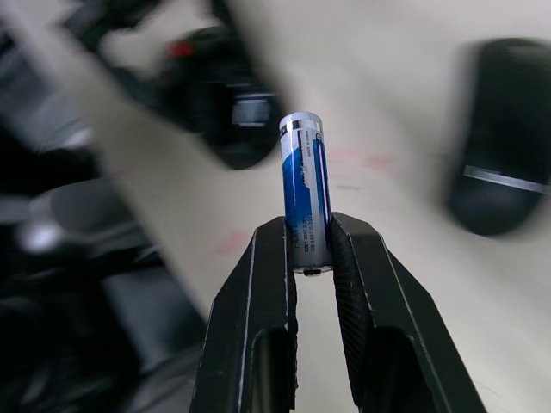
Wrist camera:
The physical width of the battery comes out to 13 mm.
